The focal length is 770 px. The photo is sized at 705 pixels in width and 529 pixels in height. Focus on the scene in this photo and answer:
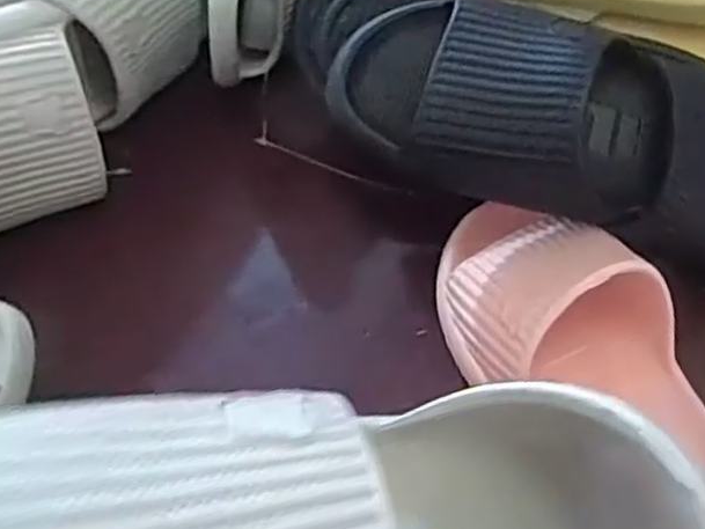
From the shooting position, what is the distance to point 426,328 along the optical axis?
44.3 centimetres

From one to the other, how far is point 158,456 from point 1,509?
27mm

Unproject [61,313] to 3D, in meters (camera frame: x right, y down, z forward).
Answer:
(-0.181, 0.027, 0.589)

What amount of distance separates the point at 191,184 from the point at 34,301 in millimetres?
120

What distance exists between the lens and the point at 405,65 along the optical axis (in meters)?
0.416

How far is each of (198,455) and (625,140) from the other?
310 millimetres

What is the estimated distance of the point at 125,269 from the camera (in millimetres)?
601

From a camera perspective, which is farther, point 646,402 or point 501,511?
point 646,402

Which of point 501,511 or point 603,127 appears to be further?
point 603,127

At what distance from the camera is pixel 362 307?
46.0 centimetres

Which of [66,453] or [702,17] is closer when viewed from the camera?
[66,453]

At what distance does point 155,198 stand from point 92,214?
0.040 metres

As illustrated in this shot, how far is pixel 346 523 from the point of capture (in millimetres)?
170

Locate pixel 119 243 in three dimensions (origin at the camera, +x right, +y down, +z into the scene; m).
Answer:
(-0.151, -0.019, 0.596)

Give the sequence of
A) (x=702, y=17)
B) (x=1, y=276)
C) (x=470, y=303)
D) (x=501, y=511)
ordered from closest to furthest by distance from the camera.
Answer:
1. (x=501, y=511)
2. (x=470, y=303)
3. (x=702, y=17)
4. (x=1, y=276)

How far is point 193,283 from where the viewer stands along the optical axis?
0.622 meters

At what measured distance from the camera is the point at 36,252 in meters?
0.571

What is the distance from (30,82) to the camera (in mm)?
467

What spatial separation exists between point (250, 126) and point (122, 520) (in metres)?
0.454

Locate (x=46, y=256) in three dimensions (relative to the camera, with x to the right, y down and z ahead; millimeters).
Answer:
(-188, -10, 576)

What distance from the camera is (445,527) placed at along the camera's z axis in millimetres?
218

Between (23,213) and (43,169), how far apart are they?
0.030 m

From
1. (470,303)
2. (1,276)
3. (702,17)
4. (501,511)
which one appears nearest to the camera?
(501,511)
